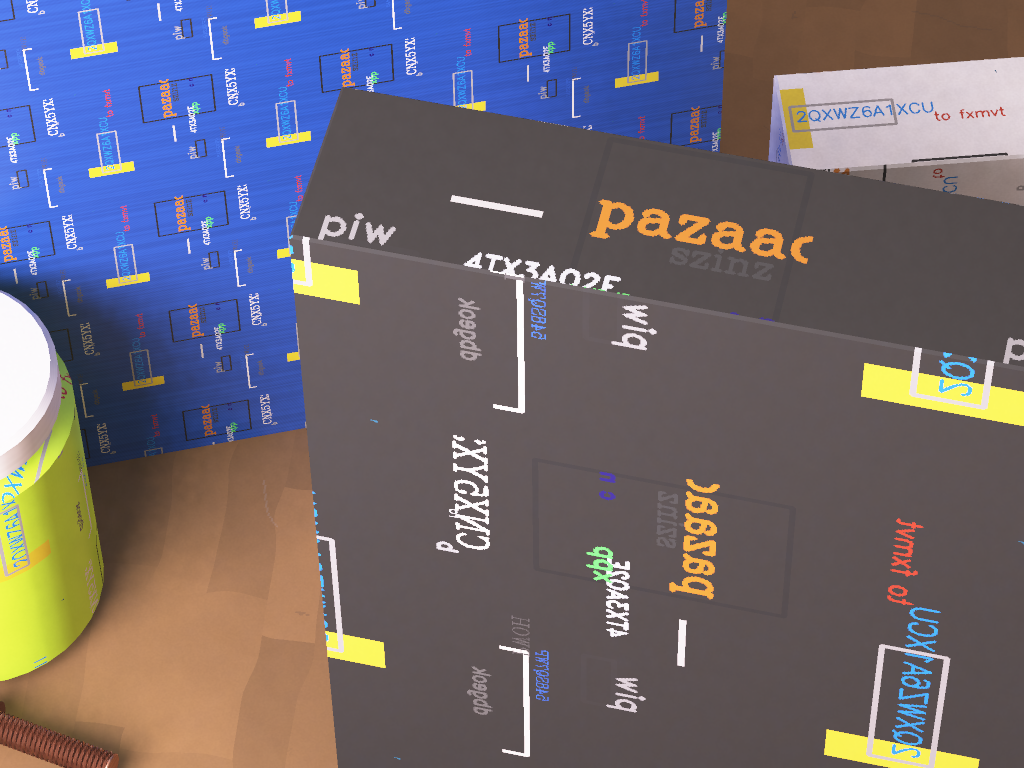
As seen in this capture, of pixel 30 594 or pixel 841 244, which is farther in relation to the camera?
pixel 30 594

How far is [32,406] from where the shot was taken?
1134mm

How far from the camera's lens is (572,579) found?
1.074m

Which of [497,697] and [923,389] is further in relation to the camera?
[497,697]

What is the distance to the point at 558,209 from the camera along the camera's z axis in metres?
0.983

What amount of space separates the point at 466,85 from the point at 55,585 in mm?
200

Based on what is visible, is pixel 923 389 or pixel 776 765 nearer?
pixel 923 389

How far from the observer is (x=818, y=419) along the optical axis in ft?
3.239

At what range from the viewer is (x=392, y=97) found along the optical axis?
3.299 ft

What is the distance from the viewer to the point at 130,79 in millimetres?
1118

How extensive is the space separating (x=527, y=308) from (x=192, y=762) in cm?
27.7

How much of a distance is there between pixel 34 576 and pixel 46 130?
14.1 centimetres

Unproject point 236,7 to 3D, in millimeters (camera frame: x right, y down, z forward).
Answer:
(-79, -107, 1104)

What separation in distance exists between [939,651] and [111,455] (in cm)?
32.3

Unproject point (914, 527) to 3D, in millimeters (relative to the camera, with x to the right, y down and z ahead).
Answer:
(106, 38, 1015)

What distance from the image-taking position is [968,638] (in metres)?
1.051

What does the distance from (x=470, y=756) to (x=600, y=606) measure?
104 millimetres

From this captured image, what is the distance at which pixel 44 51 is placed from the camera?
110.1 centimetres

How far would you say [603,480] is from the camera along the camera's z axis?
103.2cm

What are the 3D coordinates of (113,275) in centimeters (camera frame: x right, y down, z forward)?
(-12.2, -3.3, 118.8)

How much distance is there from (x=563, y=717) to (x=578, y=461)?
5.16 inches
